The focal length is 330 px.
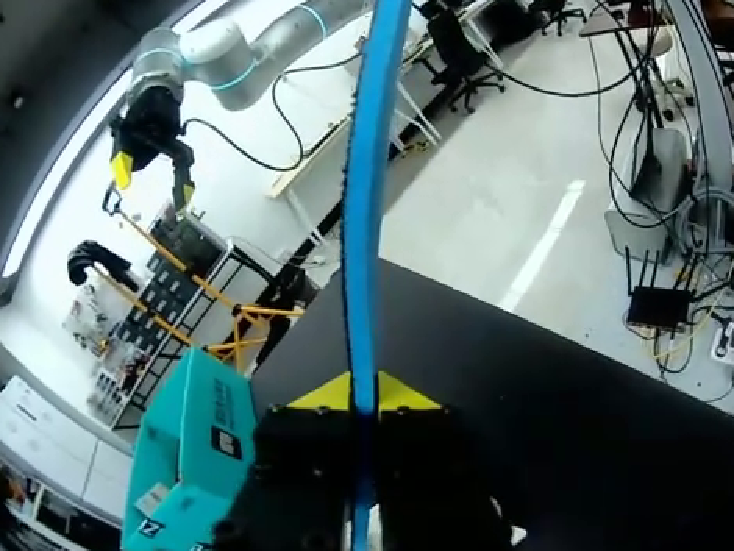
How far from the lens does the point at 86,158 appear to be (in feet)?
6.84

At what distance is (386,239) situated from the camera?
238.1 centimetres

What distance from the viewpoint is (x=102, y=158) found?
7.082ft

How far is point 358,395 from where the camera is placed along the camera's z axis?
0.305 feet

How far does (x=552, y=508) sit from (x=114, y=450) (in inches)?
146.40

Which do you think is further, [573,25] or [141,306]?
[573,25]

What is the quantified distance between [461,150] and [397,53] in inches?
104.77

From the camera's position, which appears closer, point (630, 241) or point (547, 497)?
point (547, 497)

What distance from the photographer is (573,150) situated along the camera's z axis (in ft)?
4.88

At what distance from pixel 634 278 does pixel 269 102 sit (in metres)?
3.05

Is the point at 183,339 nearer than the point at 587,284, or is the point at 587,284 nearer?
the point at 587,284

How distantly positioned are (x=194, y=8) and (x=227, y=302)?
2656mm

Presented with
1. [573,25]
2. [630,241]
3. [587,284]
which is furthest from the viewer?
[573,25]

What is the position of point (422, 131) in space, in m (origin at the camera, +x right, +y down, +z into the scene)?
(0.580, -1.477, 3.141)

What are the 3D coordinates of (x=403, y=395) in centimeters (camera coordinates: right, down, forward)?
(1.1, 3.7, 9.7)

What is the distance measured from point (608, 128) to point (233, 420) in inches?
83.70

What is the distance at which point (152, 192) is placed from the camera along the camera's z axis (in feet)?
8.02

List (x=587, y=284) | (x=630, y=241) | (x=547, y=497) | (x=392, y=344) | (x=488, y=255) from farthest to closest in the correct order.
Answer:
(x=488, y=255) > (x=587, y=284) > (x=630, y=241) > (x=392, y=344) > (x=547, y=497)

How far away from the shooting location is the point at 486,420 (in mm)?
289

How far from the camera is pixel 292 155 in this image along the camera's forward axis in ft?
9.58

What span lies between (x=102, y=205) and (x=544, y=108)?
3.33 m

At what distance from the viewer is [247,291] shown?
3.11 meters

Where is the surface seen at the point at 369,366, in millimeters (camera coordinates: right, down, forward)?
(1, 26, 92)
